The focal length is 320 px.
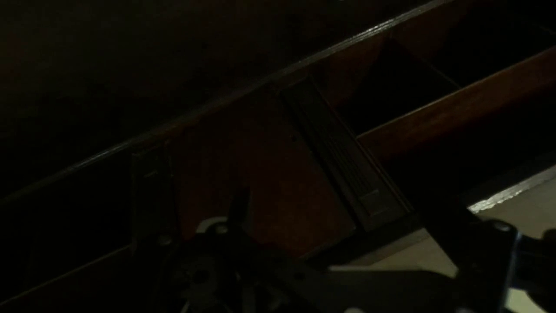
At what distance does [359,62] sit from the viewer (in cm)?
42.3

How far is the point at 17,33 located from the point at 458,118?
0.441 meters

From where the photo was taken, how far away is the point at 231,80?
38.7cm

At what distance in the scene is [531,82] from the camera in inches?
13.59

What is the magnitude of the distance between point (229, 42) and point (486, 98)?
28.5 centimetres

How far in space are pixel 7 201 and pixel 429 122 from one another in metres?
0.507

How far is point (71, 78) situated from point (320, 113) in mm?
264

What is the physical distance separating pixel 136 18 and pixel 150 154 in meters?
0.159

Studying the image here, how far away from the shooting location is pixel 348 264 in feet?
0.782

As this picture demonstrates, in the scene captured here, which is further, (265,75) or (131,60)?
(265,75)

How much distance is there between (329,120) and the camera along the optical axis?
0.350m

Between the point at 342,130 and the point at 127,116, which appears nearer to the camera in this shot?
the point at 342,130

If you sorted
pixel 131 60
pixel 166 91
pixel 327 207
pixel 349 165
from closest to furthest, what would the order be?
pixel 327 207, pixel 349 165, pixel 131 60, pixel 166 91

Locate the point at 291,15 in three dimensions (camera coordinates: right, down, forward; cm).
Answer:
(1.2, -16.0, 35.5)

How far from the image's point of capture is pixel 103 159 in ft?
1.301

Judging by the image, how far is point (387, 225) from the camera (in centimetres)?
25.2

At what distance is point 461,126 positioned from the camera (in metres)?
0.360

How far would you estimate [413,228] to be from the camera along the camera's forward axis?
0.239 metres

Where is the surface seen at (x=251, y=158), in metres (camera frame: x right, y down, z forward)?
(-0.032, 0.000, 0.344)

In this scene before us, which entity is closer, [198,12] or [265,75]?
[198,12]

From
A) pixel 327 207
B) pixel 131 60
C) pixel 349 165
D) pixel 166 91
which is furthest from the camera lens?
pixel 166 91

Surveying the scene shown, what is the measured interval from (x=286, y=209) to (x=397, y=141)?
0.148 m

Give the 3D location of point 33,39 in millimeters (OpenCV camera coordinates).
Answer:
(-226, -109, 292)
